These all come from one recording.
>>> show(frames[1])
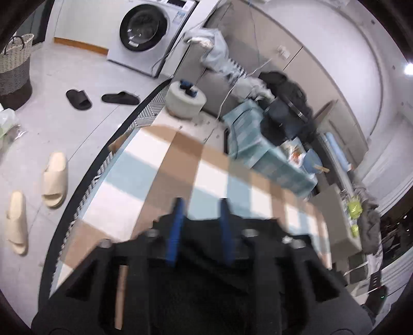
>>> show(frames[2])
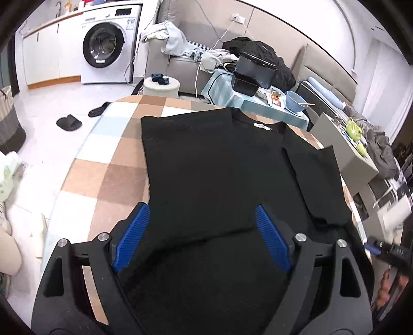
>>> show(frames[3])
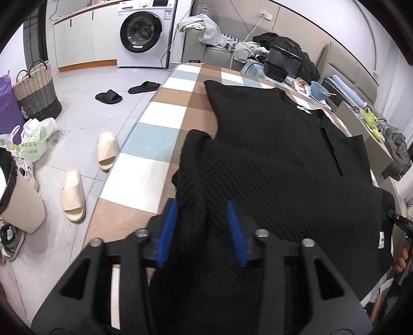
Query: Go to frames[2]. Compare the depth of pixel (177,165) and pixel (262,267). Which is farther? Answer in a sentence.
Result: Between pixel (177,165) and pixel (262,267), the more distant from the lens is pixel (177,165).
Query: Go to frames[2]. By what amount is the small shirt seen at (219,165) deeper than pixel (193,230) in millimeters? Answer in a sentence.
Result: The front-to-back separation from pixel (193,230) back to the small shirt seen at (219,165) is 89 mm.
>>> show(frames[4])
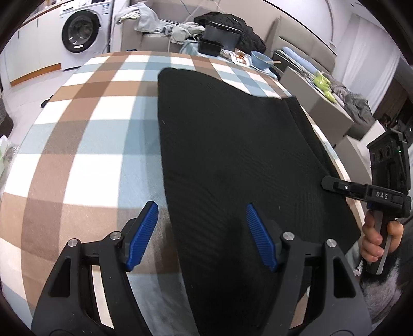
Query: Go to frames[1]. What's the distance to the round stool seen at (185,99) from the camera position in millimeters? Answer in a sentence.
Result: The scene depth at the round stool seen at (185,99) is 1093 mm.
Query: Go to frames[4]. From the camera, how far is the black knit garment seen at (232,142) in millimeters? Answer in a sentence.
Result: The black knit garment seen at (232,142) sits 219 mm from the camera.
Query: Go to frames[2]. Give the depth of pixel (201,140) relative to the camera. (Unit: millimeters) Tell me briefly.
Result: From the lens, pixel (201,140) is about 316 mm away.
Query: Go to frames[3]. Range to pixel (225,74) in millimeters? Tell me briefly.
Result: The picture puts pixel (225,74) at a depth of 472 mm.
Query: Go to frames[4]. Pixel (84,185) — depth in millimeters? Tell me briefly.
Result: The distance between the lens and pixel (84,185) is 146 mm.
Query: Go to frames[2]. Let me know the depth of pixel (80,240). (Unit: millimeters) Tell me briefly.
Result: The distance between the lens and pixel (80,240) is 143 mm.
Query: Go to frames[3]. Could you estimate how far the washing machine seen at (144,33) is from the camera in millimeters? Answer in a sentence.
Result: The camera sees the washing machine seen at (144,33) at a depth of 1404 mm.
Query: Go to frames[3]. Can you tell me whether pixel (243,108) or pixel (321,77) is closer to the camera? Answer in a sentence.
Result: Looking at pixel (243,108) and pixel (321,77), the camera sits closer to pixel (243,108).
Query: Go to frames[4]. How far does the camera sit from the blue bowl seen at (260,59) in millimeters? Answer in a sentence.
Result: The distance from the camera to the blue bowl seen at (260,59) is 926 mm.
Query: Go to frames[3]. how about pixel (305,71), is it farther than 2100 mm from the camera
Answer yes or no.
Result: No
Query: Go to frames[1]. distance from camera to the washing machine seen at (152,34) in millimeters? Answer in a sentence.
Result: The washing machine seen at (152,34) lies at roughly 1130 mm from the camera.
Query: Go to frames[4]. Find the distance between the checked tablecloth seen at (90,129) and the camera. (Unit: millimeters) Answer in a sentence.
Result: The camera is separated from the checked tablecloth seen at (90,129) by 192 mm.
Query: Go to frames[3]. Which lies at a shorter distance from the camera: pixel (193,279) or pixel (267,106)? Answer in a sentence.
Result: Of pixel (193,279) and pixel (267,106), nearest the camera position is pixel (193,279).
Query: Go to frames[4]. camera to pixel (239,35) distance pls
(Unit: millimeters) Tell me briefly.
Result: Measured from the camera, pixel (239,35) is 930 mm away.
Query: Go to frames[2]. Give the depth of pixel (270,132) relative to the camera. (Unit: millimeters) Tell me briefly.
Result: The picture puts pixel (270,132) at a depth of 430 mm.
